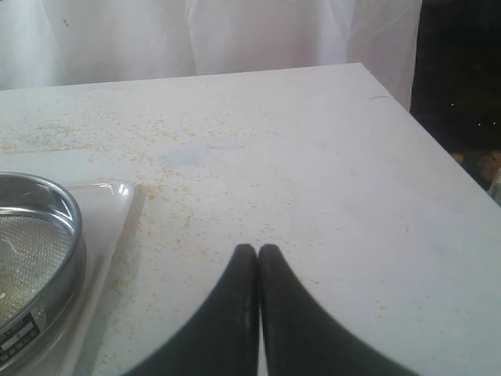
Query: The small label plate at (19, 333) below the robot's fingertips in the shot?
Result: Yes.
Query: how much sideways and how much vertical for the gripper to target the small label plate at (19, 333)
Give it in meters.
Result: Adjust 0.14 m left and 0.11 m down.
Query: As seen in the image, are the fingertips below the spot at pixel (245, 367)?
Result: No.
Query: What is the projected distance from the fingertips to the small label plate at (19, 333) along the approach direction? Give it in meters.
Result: Close to 0.09 m.
